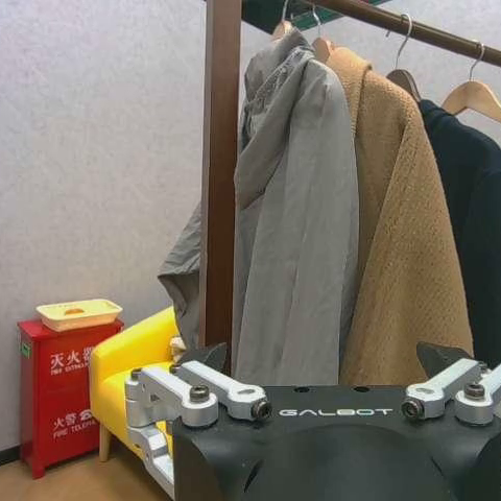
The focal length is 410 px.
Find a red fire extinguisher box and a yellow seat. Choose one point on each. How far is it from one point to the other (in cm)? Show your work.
Red fire extinguisher box: pixel (60, 427), depth ≈ 166.7 cm
Yellow seat: pixel (143, 344), depth ≈ 179.6 cm
Difference in the image plane ≈ 42.9 cm
Depth difference = 179.6 − 166.7 = 12.9 cm
Distance = √(difference in the image plane² + depth difference²) = √(42.9² + 12.9²) = 44.8 cm
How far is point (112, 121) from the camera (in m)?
1.882
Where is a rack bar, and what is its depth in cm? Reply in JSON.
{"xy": [456, 46], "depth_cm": 68.6}
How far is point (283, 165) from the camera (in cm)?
45.4
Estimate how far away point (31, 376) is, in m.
1.594
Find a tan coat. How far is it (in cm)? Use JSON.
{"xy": [411, 302], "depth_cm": 38.9}
